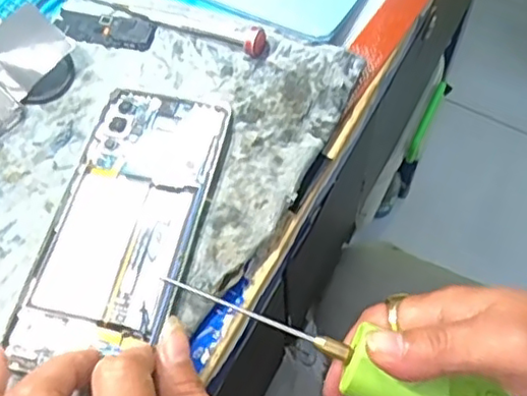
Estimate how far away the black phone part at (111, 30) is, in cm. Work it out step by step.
Endpoints: (54, 22), (154, 36)
True span ≈ 6.4 cm
Apparent span = √((154 − 54)² + (36 − 22)²) = 101 px
Focal length ≈ 630 px
Distance = focal length × true span / apparent span = 630 × 6.4 / 101 = 39.9 cm
